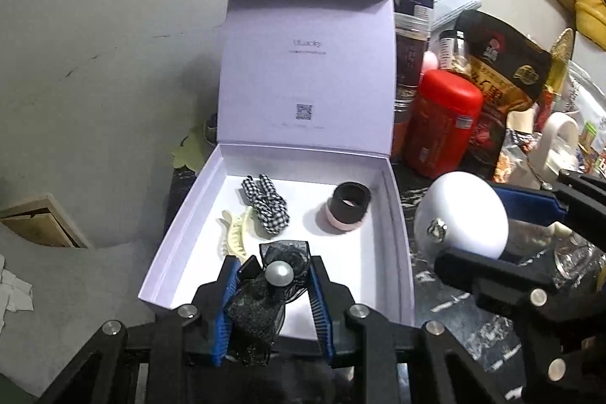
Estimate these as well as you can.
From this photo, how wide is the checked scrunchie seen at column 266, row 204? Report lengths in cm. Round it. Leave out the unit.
4
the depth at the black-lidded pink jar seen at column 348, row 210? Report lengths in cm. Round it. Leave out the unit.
26
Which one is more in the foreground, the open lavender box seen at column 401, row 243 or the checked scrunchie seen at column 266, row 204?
open lavender box
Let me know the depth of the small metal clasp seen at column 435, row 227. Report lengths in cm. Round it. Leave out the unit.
9
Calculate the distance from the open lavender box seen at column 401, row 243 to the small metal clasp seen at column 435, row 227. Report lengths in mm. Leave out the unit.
145
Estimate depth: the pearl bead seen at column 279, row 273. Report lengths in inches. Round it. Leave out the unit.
4
